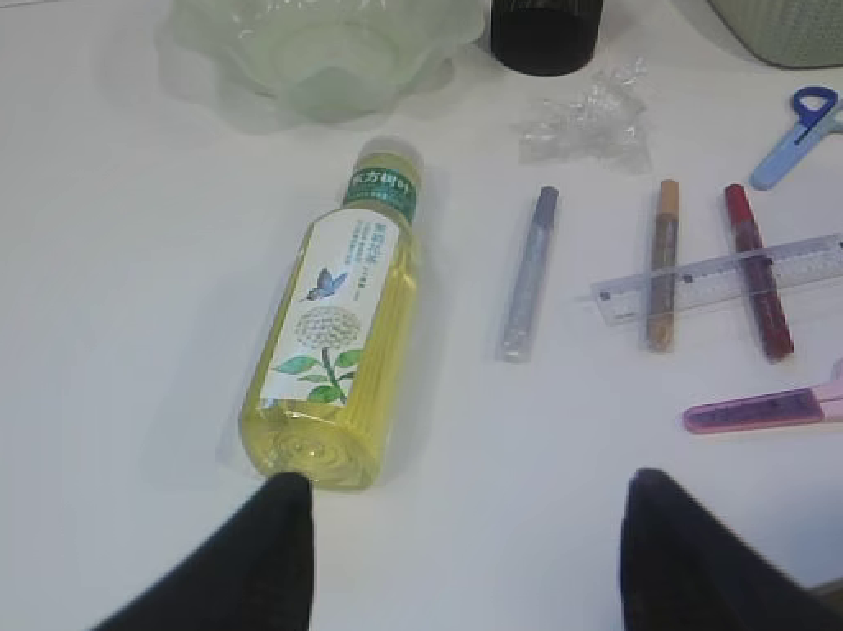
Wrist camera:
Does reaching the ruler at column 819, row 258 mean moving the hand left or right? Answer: Right.
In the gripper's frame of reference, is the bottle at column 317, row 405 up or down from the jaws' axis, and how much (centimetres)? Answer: 8.7 cm down.
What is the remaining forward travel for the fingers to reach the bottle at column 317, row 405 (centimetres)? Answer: 20.5 cm.
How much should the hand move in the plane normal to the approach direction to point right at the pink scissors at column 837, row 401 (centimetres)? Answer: 19.3 cm right, 11.9 cm down.
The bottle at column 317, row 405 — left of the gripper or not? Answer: Yes.
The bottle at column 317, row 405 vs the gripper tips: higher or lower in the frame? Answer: Higher.
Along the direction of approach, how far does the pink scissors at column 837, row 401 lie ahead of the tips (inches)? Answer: 10.8 in.
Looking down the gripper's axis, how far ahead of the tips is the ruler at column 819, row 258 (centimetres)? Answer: 35.4 cm.
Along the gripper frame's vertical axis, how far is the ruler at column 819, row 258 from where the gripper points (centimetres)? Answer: 6.8 cm down.
